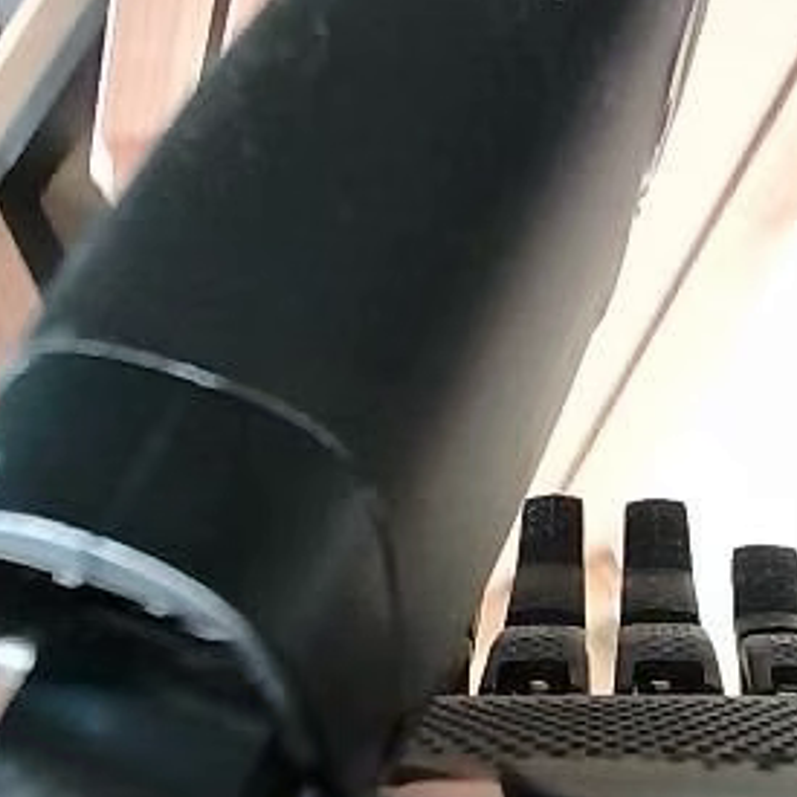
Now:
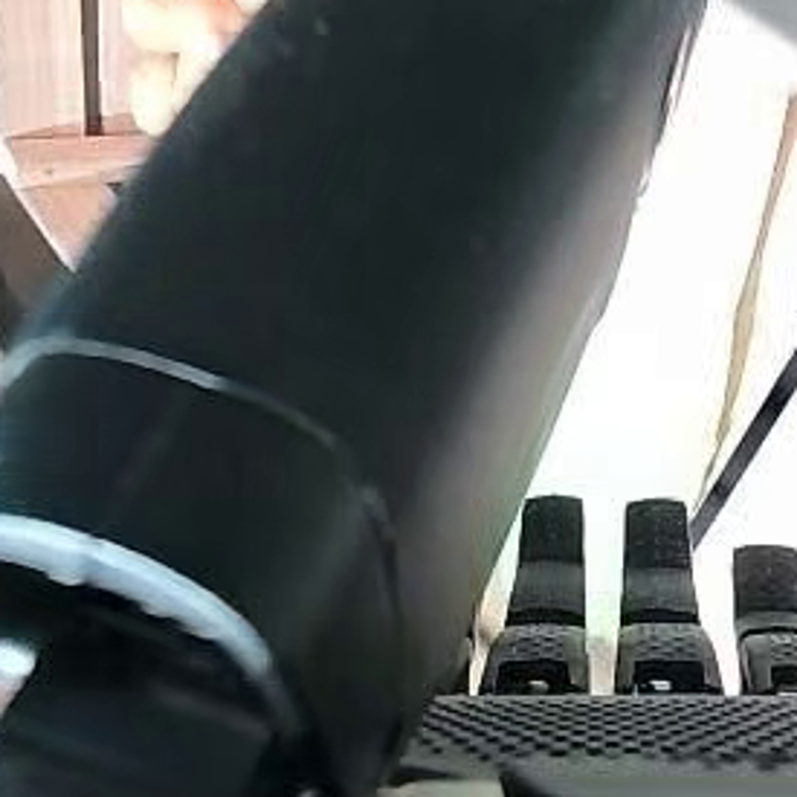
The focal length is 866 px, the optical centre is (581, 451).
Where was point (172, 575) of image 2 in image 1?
on the gripper
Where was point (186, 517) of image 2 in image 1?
on the gripper
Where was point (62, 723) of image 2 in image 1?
on the gripper
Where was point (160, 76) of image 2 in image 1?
hidden
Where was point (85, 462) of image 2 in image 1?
on the gripper
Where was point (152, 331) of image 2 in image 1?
on the gripper
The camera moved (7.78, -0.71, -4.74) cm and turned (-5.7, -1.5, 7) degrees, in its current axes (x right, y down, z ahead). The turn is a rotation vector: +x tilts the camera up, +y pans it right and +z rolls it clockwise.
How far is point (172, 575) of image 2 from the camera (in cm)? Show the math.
Match in image 1: it moves with the camera, so can't triangulate
Estimated depth ≈ 4.8 cm
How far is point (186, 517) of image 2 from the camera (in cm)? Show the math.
Match in image 1: it moves with the camera, so can't triangulate
Estimated depth ≈ 4.8 cm
